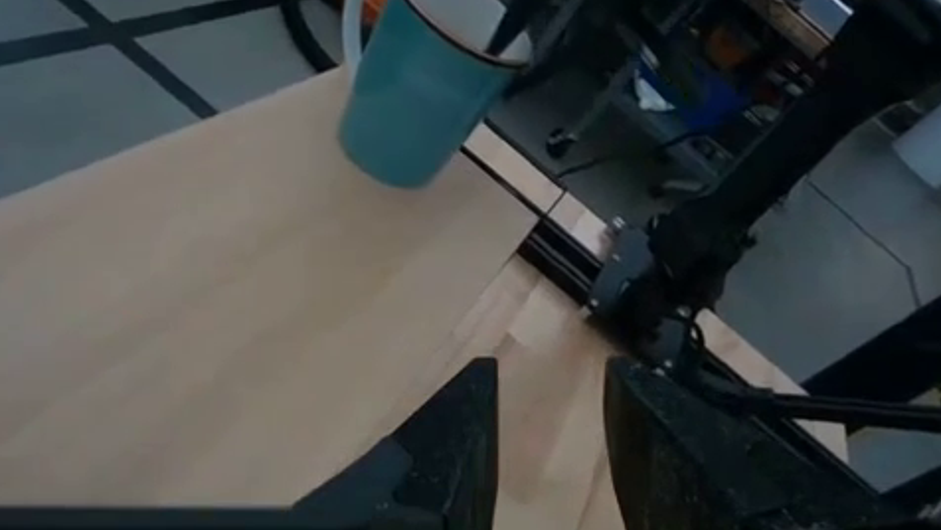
With pixel x growing to the right, is the pale teal-white mug's x-coordinate larger or smaller than the gripper's in the camera image?
Options: smaller | larger

smaller

Which side of the gripper, left or right, faces toward the pale teal-white mug in the camera image?
Options: right | left

left

